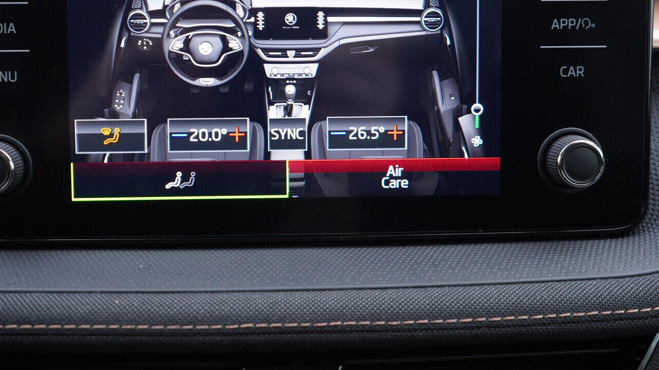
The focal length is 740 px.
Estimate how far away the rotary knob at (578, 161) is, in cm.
30.0
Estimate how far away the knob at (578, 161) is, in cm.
30.0
